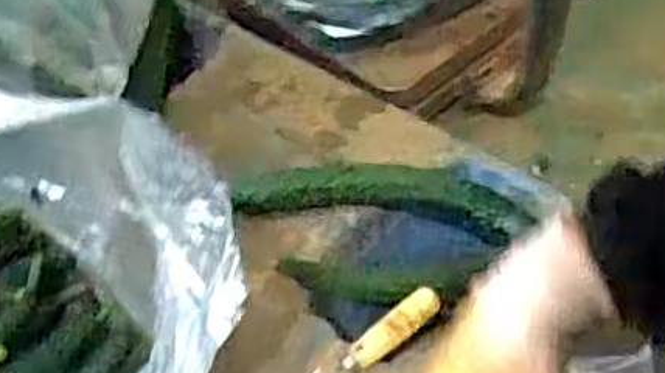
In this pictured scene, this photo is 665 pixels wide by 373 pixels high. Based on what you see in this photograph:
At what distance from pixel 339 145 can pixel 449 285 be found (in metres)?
0.17

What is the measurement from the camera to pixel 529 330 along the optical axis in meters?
0.41

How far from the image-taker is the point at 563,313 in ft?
1.35

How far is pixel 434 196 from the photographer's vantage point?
2.665ft

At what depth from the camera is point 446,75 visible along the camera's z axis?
1134 millimetres

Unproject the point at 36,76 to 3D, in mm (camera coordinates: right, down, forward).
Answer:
(-238, -87, 748)

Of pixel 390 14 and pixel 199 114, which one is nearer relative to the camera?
pixel 199 114

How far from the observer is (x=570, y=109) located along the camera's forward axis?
1.18 m

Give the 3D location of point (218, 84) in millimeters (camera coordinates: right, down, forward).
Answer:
(-115, -102, 935)

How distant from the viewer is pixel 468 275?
0.82 metres

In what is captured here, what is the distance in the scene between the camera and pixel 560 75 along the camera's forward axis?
1.21 m

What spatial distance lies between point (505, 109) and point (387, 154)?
1.061 ft

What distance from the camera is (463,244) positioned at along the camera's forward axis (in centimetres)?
82.0

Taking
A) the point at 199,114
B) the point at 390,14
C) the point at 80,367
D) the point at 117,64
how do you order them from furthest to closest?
the point at 390,14 > the point at 199,114 > the point at 117,64 > the point at 80,367

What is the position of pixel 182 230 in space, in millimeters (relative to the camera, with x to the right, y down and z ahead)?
(-75, 22, 457)

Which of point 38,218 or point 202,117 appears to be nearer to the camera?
point 38,218

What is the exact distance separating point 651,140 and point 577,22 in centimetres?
22.7

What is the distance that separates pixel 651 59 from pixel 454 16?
0.31 meters

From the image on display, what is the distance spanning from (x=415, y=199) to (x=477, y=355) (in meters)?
0.38

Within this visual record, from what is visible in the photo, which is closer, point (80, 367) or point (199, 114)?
point (80, 367)

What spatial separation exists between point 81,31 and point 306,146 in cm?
23.1

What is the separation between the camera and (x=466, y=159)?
0.87m

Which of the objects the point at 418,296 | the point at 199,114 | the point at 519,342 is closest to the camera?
the point at 519,342
